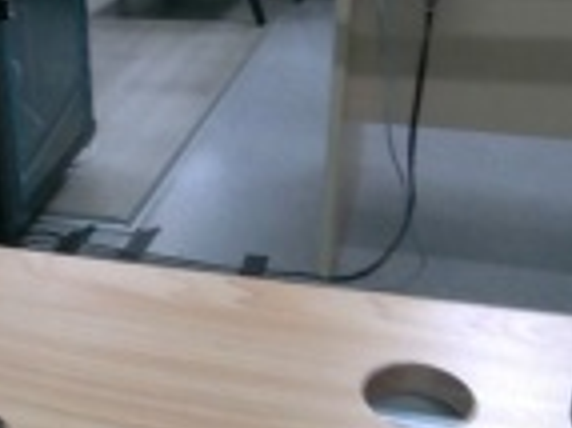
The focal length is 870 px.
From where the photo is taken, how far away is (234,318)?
1.548 ft

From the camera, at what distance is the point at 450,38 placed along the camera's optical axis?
1514 millimetres

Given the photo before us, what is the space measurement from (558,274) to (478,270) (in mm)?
146

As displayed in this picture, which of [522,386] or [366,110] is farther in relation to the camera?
[366,110]

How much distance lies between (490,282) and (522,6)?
556 mm

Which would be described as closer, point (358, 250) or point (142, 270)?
point (142, 270)

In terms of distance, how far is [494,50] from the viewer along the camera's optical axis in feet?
4.964

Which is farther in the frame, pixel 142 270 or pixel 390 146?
pixel 390 146

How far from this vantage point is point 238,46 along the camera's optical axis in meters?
3.093

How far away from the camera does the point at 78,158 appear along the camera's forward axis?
220.0cm

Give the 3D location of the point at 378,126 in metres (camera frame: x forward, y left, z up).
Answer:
(1.693, -0.161, 0.164)

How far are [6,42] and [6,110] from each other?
12.8 cm

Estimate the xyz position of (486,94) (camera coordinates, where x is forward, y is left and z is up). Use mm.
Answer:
(1548, -321, 200)

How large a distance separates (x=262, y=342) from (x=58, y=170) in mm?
1654

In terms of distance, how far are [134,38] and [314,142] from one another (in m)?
1.131

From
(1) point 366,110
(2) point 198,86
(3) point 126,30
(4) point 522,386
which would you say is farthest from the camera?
(3) point 126,30

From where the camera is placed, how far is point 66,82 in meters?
2.020

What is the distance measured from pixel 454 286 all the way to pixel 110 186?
2.709 ft

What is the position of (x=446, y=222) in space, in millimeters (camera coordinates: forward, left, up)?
(1984, -331, -17)

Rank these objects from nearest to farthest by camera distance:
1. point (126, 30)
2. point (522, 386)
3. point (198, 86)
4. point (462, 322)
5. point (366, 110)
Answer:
1. point (522, 386)
2. point (462, 322)
3. point (366, 110)
4. point (198, 86)
5. point (126, 30)

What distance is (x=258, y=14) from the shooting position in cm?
334.5

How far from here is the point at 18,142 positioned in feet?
5.578

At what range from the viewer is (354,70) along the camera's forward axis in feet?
5.143
